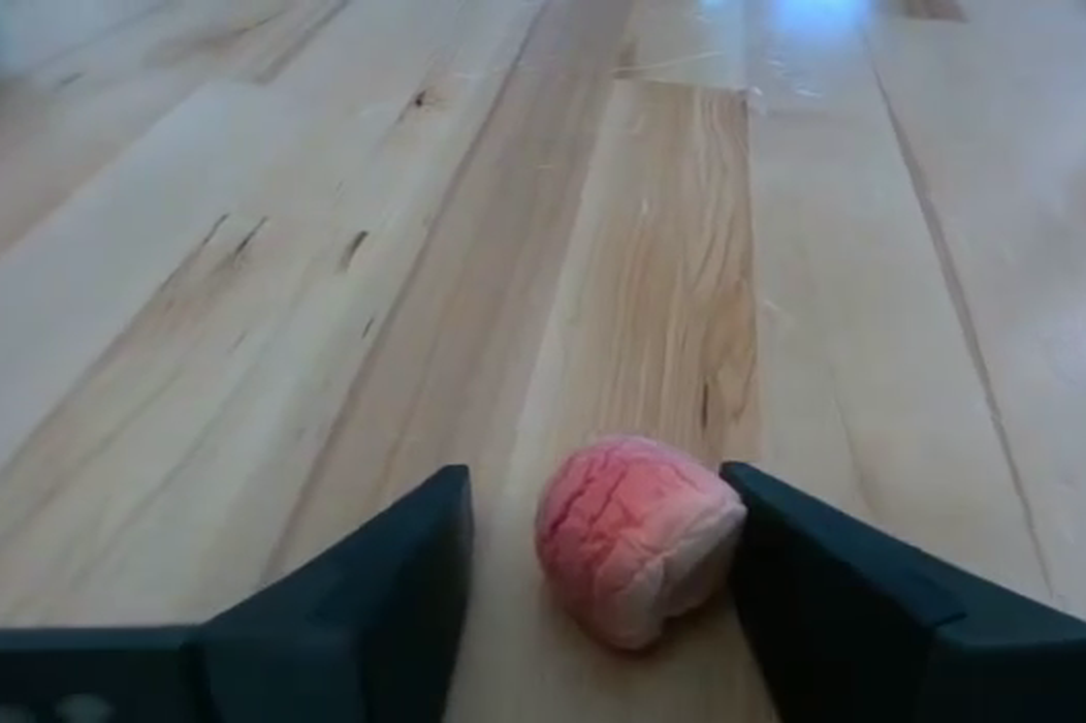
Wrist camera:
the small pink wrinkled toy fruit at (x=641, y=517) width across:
0.027 m
